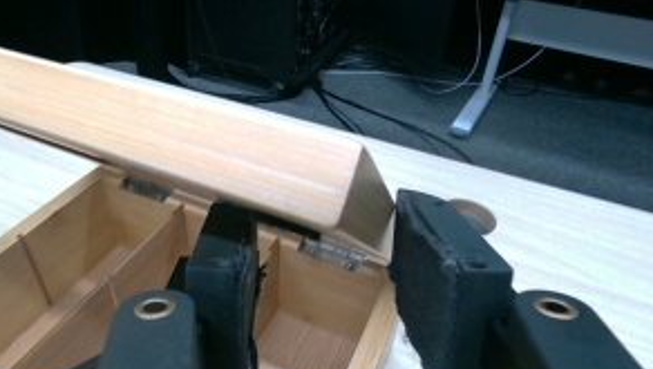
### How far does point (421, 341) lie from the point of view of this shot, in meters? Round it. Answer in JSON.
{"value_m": 0.1}

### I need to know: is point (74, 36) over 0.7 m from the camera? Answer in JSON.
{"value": true}

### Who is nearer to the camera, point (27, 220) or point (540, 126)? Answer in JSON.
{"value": "point (27, 220)"}

